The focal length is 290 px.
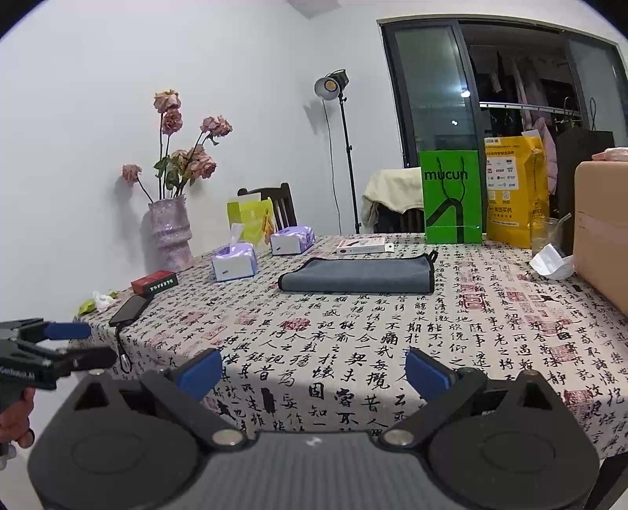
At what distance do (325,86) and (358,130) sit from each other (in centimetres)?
41.8

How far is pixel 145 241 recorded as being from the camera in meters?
0.84

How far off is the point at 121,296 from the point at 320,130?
1.79m

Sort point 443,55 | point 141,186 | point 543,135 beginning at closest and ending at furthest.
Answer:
point 141,186, point 443,55, point 543,135

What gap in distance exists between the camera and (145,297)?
2.032ft

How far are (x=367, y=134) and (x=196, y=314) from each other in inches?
76.30

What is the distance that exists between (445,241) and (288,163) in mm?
1194

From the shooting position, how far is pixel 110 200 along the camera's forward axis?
0.70 meters

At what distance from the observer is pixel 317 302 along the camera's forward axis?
1.643ft

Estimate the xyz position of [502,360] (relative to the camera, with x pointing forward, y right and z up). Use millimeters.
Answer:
(272, 210, -88)

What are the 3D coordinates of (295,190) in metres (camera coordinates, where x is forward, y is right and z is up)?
(1.724, -0.127, 0.560)

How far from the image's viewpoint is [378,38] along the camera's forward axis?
168.4 centimetres

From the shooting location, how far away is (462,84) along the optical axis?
66.67 inches

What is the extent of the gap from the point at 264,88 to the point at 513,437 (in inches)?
70.29

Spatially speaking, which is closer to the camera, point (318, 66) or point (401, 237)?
point (401, 237)

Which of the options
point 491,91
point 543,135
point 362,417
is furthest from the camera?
point 491,91

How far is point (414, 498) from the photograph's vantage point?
0.123 feet

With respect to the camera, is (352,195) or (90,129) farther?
(352,195)

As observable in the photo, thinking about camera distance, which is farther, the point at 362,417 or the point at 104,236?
the point at 104,236

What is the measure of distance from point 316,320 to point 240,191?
1017 mm

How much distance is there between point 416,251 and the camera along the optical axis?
740mm

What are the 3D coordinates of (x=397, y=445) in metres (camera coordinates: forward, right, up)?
(0.053, 0.017, -0.034)

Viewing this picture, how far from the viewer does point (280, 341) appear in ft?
1.28
